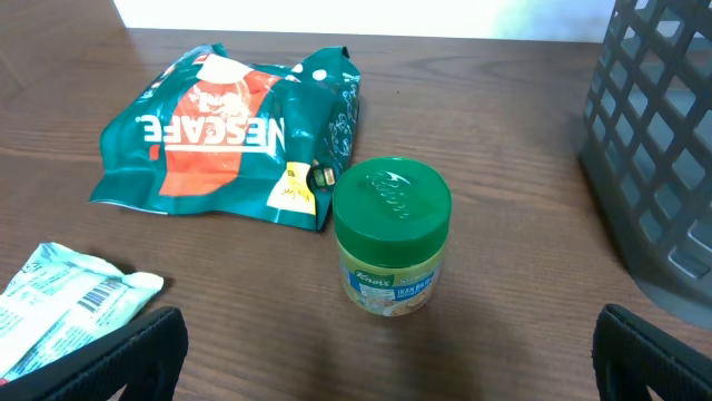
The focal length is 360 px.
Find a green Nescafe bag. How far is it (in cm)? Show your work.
Pixel: (239, 128)
Edge pixels: (117, 116), (352, 142)
Span in the image = √((352 - 117)² + (142 - 116)²) = 236 px
True span ≈ 19.8 cm
Depth = focal length · true span / span in the image = 360 · 19.8 / 236 = 30.2 cm
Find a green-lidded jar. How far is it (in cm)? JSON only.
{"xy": [392, 236], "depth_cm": 18.1}
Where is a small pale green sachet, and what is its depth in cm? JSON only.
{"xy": [67, 301], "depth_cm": 21.4}
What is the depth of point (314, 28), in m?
0.58
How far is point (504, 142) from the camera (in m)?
0.36
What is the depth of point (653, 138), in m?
0.22
